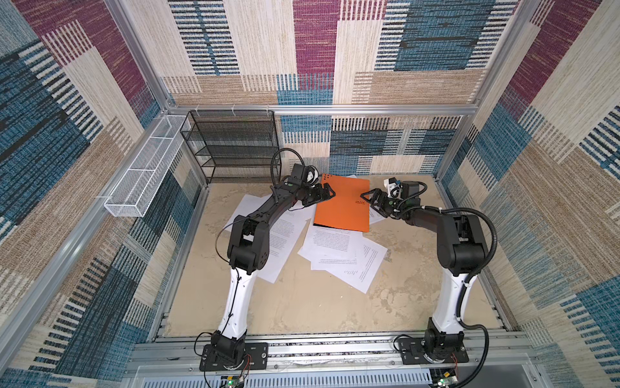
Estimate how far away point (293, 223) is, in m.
1.065
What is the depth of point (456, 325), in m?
0.633
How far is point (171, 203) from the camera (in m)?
0.992
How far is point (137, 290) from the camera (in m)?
0.794
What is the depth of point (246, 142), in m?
1.114
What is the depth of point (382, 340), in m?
0.788
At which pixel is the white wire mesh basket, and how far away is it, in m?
(130, 196), 0.713 m
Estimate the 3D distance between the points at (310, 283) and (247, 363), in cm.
30.9
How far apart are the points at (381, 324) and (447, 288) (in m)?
0.295
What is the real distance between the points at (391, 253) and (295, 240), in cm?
39.0
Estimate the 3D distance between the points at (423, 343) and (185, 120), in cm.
110.5
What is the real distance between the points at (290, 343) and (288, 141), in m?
0.799
